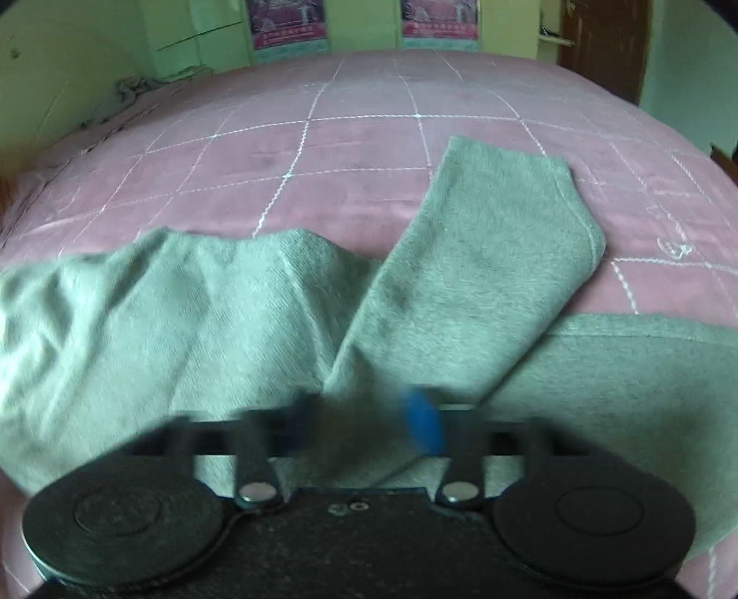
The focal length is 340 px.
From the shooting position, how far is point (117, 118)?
0.787 m

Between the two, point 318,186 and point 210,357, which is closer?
point 210,357

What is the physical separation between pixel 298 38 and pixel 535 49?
1409 mm

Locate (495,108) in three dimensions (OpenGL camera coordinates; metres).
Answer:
(0.218, 0.343, -0.457)

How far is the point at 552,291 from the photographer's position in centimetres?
19.2

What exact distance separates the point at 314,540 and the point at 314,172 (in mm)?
363

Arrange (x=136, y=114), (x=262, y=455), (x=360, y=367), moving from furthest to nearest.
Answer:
(x=136, y=114), (x=360, y=367), (x=262, y=455)

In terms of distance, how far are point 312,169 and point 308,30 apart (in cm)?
176.3

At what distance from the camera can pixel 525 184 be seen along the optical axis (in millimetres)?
284

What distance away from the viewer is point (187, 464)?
63 mm

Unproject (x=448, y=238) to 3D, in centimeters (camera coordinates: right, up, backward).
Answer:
(6.1, 5.7, -23.3)

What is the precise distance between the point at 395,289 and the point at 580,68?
3.126 metres

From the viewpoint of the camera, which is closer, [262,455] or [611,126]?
[262,455]

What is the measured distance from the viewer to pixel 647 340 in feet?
0.498

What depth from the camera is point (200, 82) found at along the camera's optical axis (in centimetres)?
97.2

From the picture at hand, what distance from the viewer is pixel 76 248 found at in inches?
12.80

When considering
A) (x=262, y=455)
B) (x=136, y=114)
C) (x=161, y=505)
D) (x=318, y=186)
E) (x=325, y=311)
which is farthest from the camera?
(x=136, y=114)

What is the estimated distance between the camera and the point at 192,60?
1.431 meters

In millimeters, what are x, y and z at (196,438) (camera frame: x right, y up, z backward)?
(-41, -30, -76)

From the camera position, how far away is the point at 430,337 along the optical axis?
0.176 meters

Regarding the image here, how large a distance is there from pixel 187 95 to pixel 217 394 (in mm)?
1109

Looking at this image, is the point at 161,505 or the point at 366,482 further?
the point at 366,482

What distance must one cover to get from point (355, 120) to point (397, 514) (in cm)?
50.1
